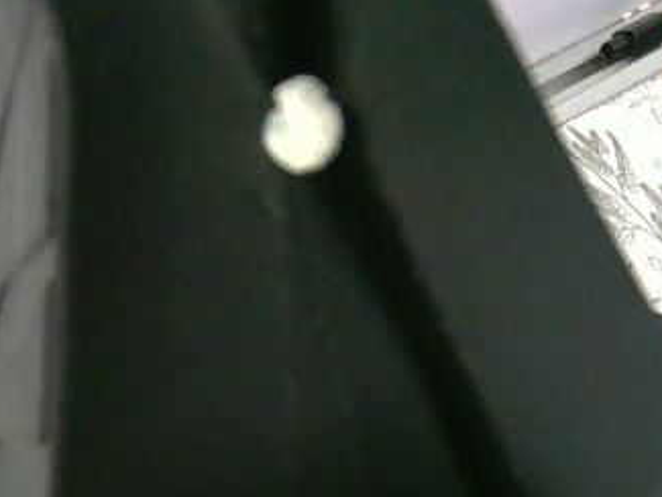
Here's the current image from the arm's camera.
The distance from the spot at pixel (247, 461) to the black mic holder near (237, 357) is 0.7 cm.
Of the spot at pixel (573, 131) and the black mic holder near (237, 357), the more remote from the camera is the spot at pixel (573, 131).
The range from the camera to the spot at pixel (451, 445) is 6.1 cm.
The distance from the camera to the spot at pixel (27, 17) is 6.0 cm.
